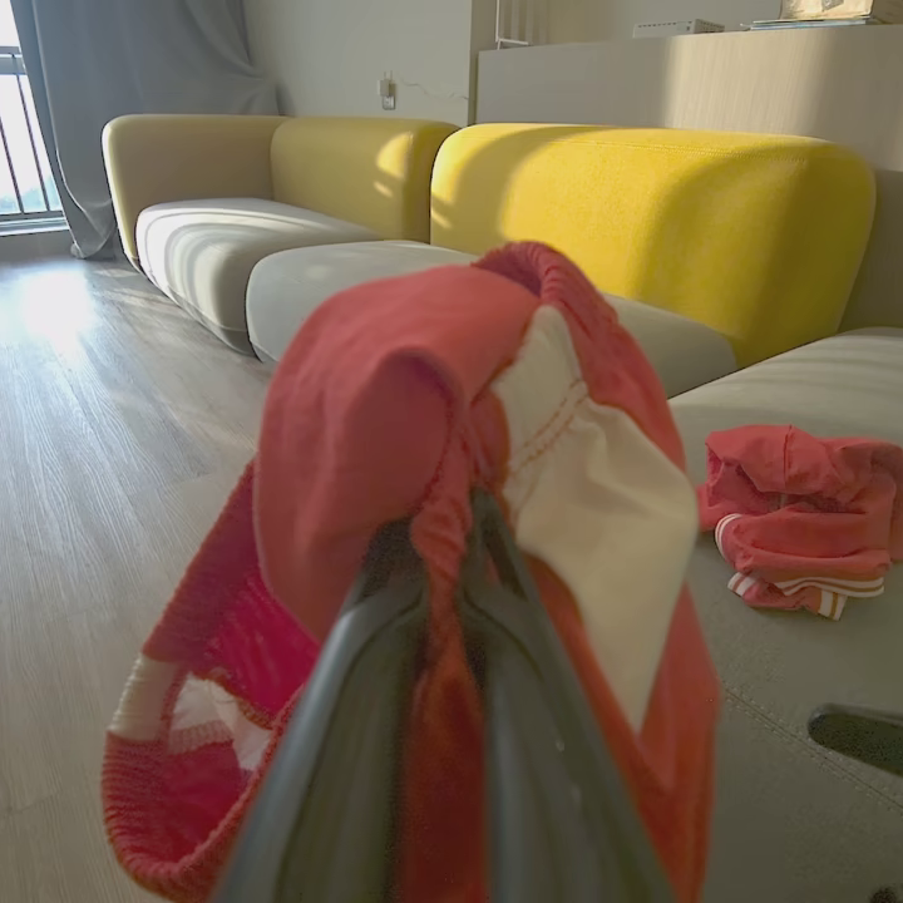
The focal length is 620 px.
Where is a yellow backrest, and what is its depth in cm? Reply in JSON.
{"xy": [711, 221], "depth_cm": 114.8}
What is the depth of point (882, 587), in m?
0.433
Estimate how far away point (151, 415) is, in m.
1.518
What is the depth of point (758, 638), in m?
0.441
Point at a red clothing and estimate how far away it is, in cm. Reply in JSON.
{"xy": [807, 499], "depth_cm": 46.8}
